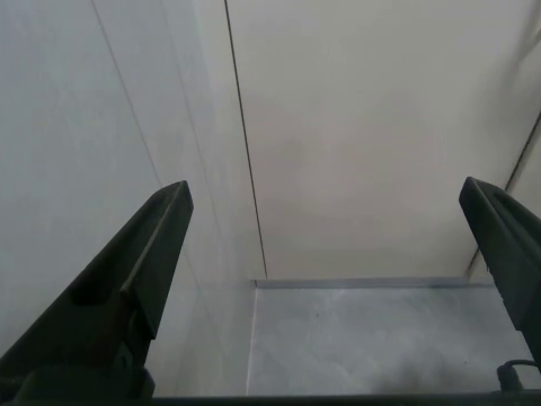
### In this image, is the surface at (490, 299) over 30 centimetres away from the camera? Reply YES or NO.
YES

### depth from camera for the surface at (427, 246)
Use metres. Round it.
0.63 metres.

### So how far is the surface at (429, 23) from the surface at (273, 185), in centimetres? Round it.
They're about 30 centimetres apart.

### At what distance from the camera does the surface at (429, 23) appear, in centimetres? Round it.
Around 38 centimetres.

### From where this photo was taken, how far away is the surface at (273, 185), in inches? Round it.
22 inches or so.

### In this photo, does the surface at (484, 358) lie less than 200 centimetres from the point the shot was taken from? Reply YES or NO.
YES

